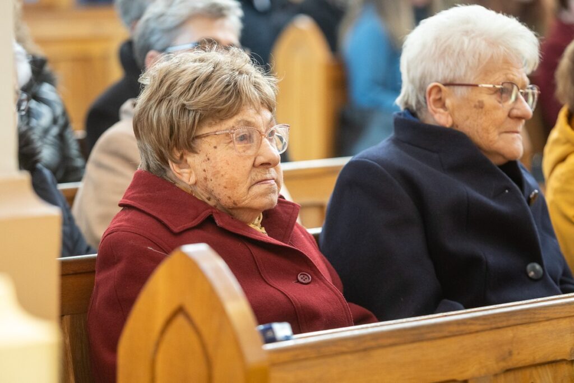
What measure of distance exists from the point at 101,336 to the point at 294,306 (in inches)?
20.9

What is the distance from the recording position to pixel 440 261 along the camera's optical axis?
5066 millimetres

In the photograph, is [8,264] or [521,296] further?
[521,296]

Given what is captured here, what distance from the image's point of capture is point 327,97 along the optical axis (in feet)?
39.6

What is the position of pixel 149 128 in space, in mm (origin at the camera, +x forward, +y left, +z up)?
(4410, 373, 172)

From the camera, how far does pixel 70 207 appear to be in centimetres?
662

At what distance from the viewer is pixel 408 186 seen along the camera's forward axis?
512cm

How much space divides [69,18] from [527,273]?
10.6 metres

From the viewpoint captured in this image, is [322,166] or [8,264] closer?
[8,264]

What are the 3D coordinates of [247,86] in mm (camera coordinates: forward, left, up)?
(4387, 106, 282)

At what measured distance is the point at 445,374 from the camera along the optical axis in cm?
342

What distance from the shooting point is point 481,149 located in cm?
548

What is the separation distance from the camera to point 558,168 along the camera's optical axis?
5996 mm

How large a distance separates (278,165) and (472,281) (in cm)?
88

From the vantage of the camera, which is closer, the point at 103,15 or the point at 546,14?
the point at 546,14

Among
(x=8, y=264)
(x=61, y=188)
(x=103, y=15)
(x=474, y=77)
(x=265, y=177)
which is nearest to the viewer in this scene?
(x=8, y=264)

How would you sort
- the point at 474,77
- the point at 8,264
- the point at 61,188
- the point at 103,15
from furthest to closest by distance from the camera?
the point at 103,15 > the point at 61,188 > the point at 474,77 > the point at 8,264

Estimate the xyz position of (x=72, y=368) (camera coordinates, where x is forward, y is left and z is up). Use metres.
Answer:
(4.34, 0.57, -0.47)

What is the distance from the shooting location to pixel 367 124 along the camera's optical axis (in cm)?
1148

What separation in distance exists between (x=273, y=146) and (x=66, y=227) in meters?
1.26

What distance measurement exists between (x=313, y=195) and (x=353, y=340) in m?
4.07

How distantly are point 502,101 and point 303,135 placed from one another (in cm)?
708

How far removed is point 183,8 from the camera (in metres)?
6.51
